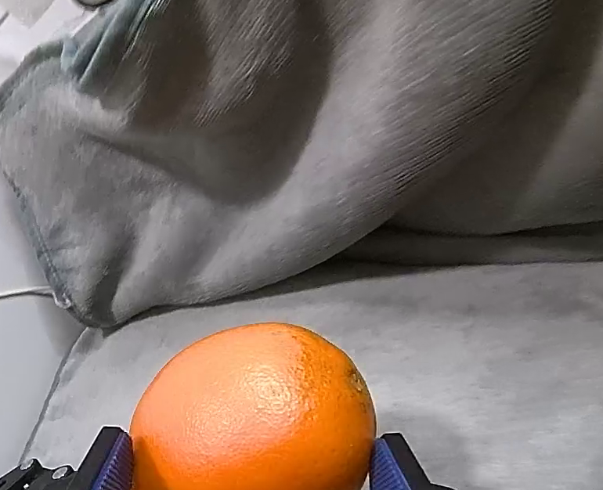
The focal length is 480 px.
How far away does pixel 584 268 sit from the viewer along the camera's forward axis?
0.618 ft

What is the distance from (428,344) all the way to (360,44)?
131mm

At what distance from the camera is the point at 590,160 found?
14.9 centimetres

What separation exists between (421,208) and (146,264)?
0.632 ft

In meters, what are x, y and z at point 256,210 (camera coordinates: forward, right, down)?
(0.260, -0.024, -0.019)

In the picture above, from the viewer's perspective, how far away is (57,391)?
36.4 centimetres

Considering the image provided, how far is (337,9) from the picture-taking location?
164mm

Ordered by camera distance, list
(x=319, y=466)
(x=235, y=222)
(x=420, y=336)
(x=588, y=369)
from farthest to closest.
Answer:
(x=235, y=222), (x=420, y=336), (x=588, y=369), (x=319, y=466)

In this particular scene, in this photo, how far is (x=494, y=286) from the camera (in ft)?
0.69

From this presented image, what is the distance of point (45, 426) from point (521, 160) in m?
0.39

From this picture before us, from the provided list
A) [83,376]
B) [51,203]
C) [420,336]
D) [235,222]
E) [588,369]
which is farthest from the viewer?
[83,376]

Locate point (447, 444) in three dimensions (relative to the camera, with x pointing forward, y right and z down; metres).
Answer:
(0.175, 0.060, 0.078)

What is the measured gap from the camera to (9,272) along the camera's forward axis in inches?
14.28

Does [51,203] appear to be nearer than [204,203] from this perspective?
No

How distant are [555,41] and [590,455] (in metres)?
0.14

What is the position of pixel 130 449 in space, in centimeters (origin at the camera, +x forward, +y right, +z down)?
(10.7, -4.2, 5.1)

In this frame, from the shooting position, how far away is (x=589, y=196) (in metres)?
0.16

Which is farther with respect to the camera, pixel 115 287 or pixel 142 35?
pixel 115 287

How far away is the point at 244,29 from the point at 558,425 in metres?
0.19

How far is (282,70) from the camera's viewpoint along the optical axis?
185 mm

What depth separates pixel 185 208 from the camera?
0.948 feet

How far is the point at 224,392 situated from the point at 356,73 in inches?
5.01

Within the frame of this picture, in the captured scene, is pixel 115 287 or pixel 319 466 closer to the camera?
pixel 319 466
